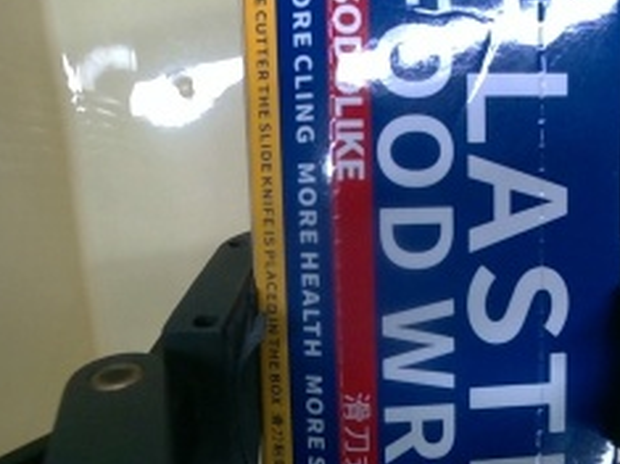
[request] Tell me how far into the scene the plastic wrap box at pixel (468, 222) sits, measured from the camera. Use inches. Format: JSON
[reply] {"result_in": 3.2}
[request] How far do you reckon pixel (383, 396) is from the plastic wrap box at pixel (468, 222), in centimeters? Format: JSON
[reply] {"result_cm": 2.8}
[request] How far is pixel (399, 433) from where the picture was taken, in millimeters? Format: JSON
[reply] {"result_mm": 83}
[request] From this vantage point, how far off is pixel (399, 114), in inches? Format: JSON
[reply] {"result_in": 3.1}
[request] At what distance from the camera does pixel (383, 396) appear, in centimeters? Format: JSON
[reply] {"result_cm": 8.3}
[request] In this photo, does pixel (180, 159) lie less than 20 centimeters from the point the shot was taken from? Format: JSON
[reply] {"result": false}
